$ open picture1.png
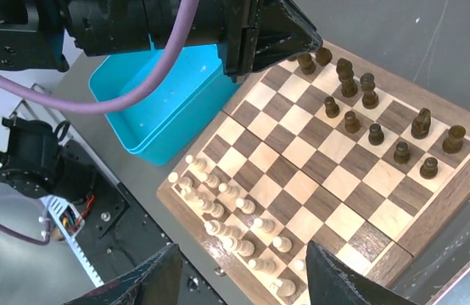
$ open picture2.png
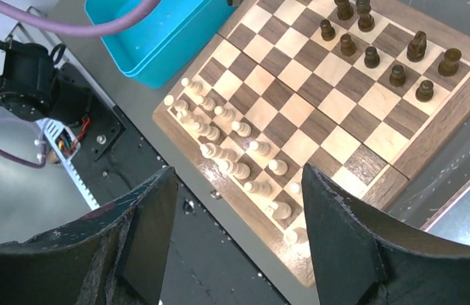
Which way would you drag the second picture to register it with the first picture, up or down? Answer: Down.
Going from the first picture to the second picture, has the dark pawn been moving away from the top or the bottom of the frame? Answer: The bottom.
